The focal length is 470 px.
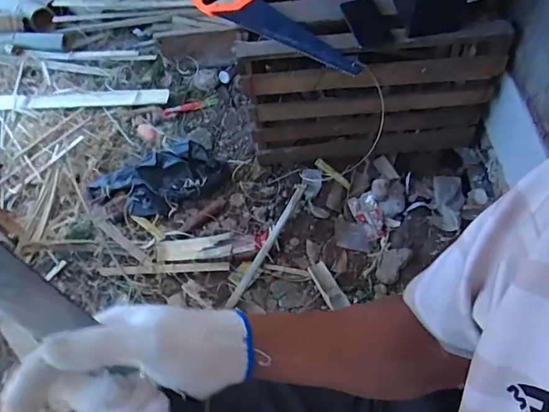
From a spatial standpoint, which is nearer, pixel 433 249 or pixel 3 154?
pixel 433 249

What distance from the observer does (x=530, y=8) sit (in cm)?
93.8

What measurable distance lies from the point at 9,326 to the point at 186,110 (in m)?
0.729

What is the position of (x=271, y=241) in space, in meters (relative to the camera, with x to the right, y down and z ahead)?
(-0.007, 0.084, 1.131)

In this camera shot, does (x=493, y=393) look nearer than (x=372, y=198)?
Yes

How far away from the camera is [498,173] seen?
3.800 ft

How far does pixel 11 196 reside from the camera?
1.265m

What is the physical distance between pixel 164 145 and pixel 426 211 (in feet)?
2.372

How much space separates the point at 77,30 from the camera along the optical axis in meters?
1.601

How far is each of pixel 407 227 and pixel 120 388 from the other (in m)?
0.944

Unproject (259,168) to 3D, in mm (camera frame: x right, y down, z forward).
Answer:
(-40, -99, 1234)

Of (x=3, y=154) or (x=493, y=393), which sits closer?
(x=493, y=393)

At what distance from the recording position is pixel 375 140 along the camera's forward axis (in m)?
1.185

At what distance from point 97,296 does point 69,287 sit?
2.84 inches

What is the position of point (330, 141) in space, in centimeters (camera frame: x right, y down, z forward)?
(14.2, -16.2, 118.4)

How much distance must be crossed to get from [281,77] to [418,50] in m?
0.293

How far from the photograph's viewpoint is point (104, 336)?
1.025 ft

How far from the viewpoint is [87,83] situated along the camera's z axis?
57.81 inches

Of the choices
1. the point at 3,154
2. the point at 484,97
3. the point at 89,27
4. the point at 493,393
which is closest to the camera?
the point at 493,393

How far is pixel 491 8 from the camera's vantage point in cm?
100.0

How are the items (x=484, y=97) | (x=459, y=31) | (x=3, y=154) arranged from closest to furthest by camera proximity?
(x=459, y=31) < (x=484, y=97) < (x=3, y=154)

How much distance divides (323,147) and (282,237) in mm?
254

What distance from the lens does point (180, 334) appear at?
1.064 feet
